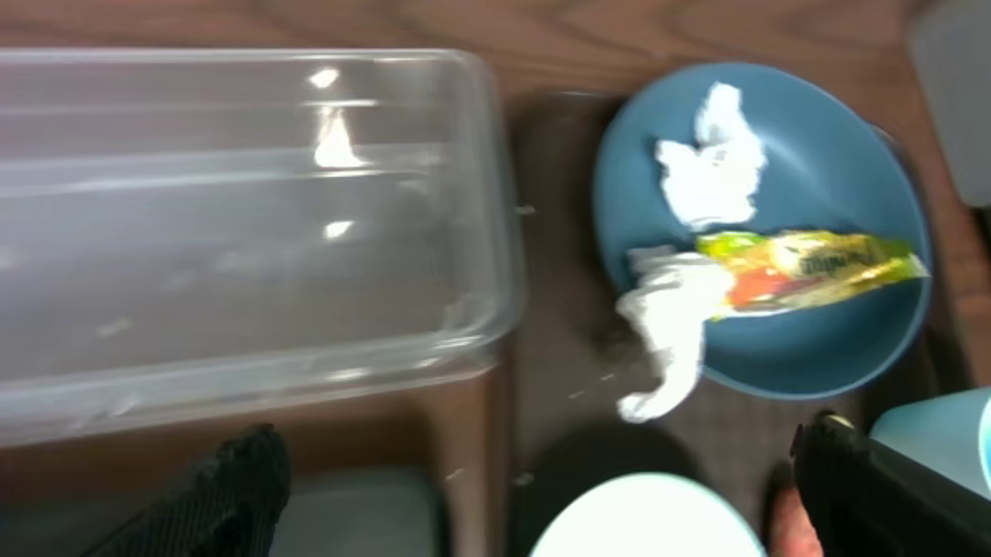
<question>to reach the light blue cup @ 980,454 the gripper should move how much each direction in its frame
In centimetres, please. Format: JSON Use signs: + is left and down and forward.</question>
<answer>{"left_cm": -20.1, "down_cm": 11.5, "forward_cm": 10.9}</answer>
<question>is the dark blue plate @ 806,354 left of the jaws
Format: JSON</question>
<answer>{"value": false}</answer>
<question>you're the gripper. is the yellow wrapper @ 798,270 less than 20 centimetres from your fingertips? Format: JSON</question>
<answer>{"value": false}</answer>
